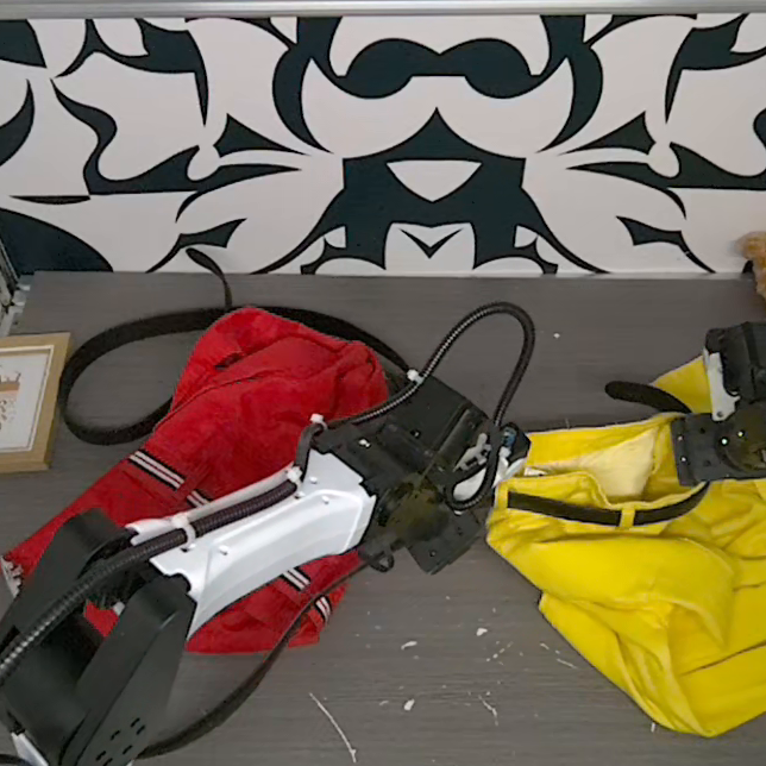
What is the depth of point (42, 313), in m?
1.196
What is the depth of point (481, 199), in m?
1.171
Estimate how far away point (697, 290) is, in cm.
126.3
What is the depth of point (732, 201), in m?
1.176
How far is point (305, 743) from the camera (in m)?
0.852
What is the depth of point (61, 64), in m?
1.014
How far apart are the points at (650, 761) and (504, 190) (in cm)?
68.6
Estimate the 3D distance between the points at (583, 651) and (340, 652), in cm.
24.2
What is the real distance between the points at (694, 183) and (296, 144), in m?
0.508
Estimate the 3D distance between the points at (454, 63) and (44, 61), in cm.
46.1
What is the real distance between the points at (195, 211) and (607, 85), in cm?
54.0
